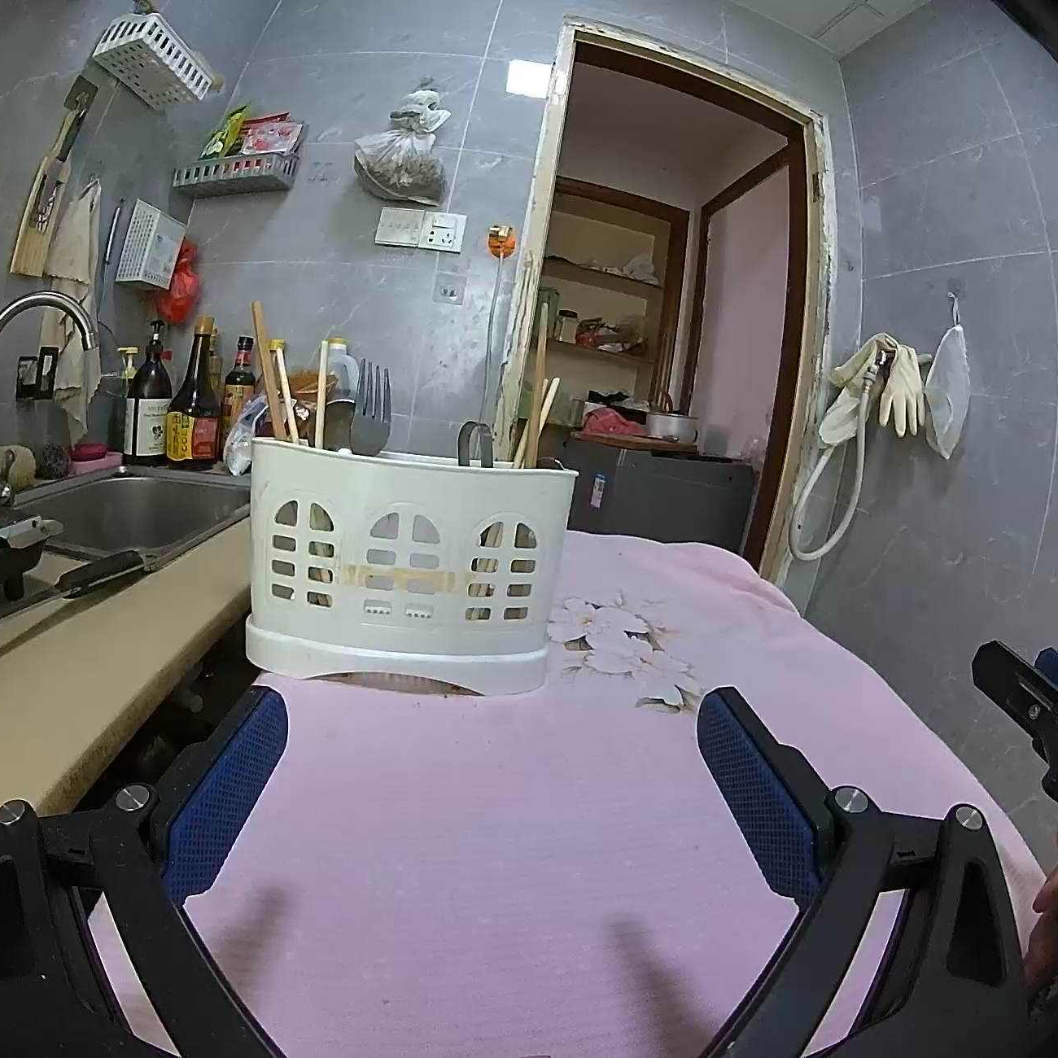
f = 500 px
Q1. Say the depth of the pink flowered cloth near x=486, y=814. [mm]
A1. roughly 183 millimetres

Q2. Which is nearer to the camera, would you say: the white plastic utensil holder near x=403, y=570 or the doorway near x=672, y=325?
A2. the white plastic utensil holder

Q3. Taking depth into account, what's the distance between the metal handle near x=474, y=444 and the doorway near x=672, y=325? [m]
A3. roughly 2.163 metres

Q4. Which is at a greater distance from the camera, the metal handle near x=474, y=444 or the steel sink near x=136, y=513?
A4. the steel sink

